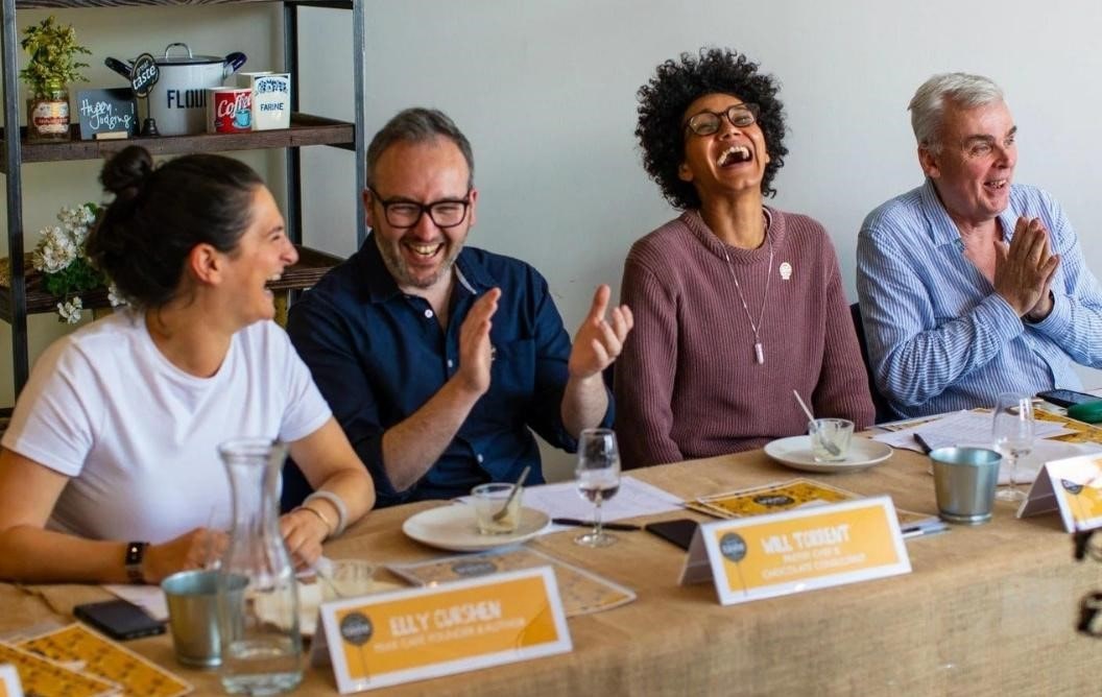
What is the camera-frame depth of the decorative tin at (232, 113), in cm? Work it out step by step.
Edges: (229, 87), (229, 133)
Physical size across the line of sight ≈ 9.2 cm
Size in pixels = 133 - 87 = 46 px
Focal length ≈ 1500 px
Distance = focal length * physical size / size in pixels = 1500 * 9.2 / 46 = 300.0 cm
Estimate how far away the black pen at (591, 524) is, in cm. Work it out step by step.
Edges: (551, 521), (642, 529)
Physical size across the line of sight ≈ 12.2 cm
Size in pixels = sqrt((642 - 551)^2 + (529 - 521)^2) = 91 px
Distance = focal length * physical size / size in pixels = 1500 * 12.2 / 91 = 201.1 cm
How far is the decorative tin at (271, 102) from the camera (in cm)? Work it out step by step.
Edges: (271, 72), (271, 130)
Physical size across the line of sight ≈ 11.7 cm
Size in pixels = 130 - 72 = 58 px
Distance = focal length * physical size / size in pixels = 1500 * 11.7 / 58 = 302.6 cm
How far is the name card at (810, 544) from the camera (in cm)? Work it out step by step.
Edges: (681, 575), (903, 536)
Physical size across the line of sight ≈ 26.6 cm
Size in pixels = sqrt((903 - 681)^2 + (575 - 536)^2) = 225 px
Distance = focal length * physical size / size in pixels = 1500 * 26.6 / 225 = 177.3 cm
